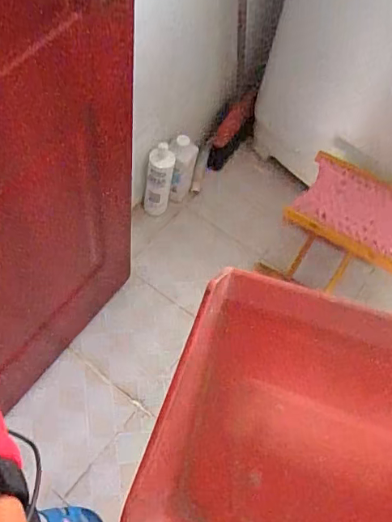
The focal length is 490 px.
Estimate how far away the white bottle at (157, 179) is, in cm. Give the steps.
Opposite edges: (164, 142), (153, 216)
Actual size ~ 21.8 cm
Size in the image = sqrt((164 - 153)**2 + (216 - 142)**2) = 75 px
Distance = focal length * actual size / size in the image = 490 * 21.8 / 75 = 142.4 cm
